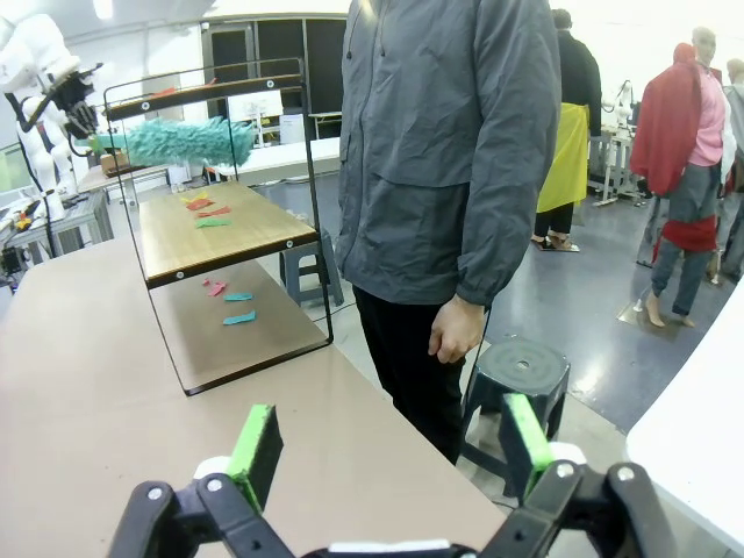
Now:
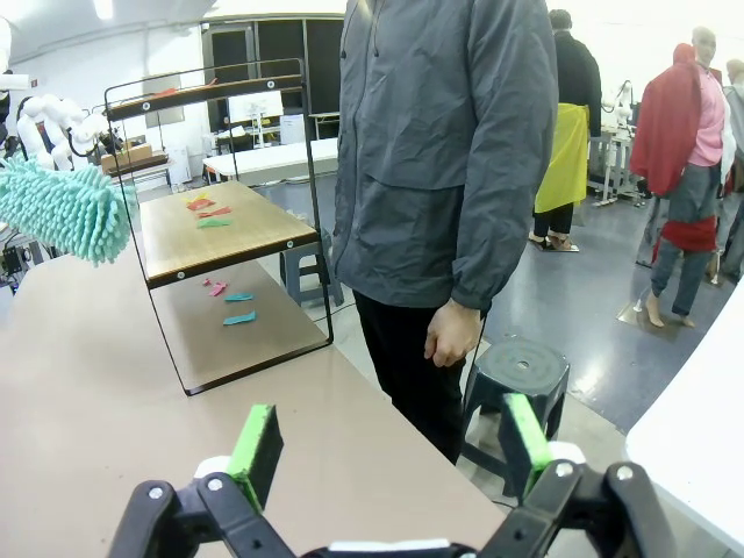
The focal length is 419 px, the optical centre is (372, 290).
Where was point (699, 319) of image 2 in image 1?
[699, 318]
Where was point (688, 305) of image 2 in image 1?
[688, 304]
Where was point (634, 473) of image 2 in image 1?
[634, 474]
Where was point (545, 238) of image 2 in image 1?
[546, 238]
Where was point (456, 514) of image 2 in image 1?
[456, 514]
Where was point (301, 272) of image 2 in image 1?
[301, 272]
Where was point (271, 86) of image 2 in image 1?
[270, 86]
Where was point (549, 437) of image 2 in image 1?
[549, 437]
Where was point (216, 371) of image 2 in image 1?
[216, 371]
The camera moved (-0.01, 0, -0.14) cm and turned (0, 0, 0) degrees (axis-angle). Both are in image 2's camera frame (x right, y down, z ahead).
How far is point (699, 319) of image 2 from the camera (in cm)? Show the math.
Same point in image 1: (699, 318)
Lens distortion: too large to triangulate
Depth ≈ 200.5 cm
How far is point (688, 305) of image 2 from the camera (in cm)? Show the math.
Same point in image 1: (688, 304)
Lens distortion: too large to triangulate
Depth ≈ 188.2 cm
